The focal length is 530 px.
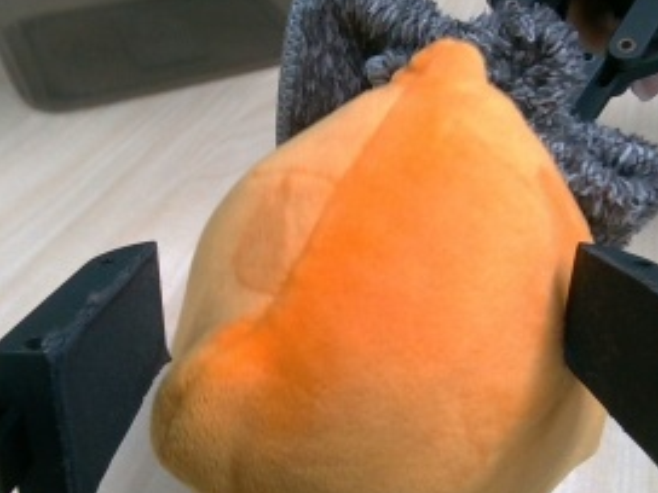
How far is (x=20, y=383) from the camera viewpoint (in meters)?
0.07

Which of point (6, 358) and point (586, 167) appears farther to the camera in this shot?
point (586, 167)

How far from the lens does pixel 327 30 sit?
14.7 centimetres

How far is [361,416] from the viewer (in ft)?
0.33

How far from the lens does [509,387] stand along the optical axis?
89mm

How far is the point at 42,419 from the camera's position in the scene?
0.220ft

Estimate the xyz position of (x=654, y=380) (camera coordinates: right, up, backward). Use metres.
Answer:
(0.048, -0.020, -0.078)

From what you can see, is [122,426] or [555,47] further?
[555,47]

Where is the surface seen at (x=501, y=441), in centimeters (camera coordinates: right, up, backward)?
(2.9, -3.2, -8.8)

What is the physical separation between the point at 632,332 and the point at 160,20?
1.105 ft

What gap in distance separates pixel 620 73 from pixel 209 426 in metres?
0.15

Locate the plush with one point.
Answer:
(385, 310)

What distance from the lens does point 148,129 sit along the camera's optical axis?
29.7 centimetres

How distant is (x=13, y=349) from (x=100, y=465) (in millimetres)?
24

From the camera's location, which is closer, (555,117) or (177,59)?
(555,117)

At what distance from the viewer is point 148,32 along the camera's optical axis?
0.33m

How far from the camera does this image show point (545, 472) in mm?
105

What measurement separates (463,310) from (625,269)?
2.6 cm
